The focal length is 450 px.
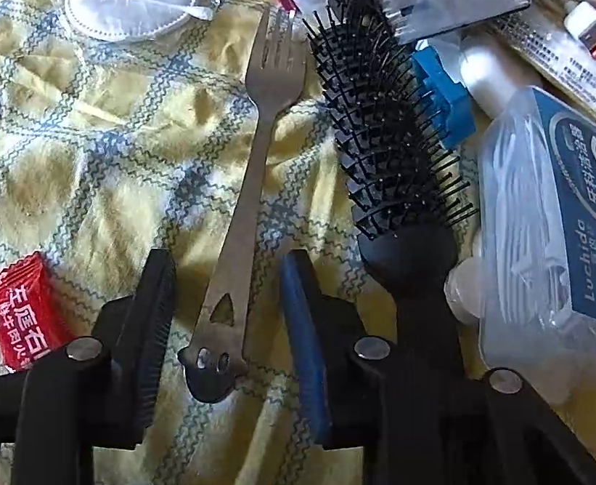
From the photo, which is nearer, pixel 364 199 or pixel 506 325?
pixel 506 325

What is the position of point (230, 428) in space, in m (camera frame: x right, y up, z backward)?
(-0.016, -0.049, -0.109)

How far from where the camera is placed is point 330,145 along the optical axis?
0.147 m

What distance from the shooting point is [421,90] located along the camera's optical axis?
142 millimetres

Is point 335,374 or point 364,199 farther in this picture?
point 364,199

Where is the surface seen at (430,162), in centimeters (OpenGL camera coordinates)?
(4.5, 2.5, -14.4)

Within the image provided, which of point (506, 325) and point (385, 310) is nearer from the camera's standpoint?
point (506, 325)

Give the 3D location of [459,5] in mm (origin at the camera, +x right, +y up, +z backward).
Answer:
(56, 73, -125)

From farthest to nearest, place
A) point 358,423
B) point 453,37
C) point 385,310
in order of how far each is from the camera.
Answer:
point 453,37 → point 385,310 → point 358,423

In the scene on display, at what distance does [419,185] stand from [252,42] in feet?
0.274

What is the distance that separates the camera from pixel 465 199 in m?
0.144

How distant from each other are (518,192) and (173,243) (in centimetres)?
10.1

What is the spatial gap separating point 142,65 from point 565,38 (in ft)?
0.524

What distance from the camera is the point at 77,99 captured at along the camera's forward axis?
137mm

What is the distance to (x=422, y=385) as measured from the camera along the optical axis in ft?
0.248

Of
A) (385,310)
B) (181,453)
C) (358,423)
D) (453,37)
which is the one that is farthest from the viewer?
(453,37)

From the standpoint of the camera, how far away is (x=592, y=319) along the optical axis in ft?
0.295

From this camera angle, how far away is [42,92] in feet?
0.445

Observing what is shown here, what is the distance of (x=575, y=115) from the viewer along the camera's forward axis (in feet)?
0.429

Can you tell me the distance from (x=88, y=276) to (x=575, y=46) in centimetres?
18.1

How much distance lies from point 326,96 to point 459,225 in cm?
6.5

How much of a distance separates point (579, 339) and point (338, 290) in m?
0.069

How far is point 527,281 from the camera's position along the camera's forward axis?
0.105 meters
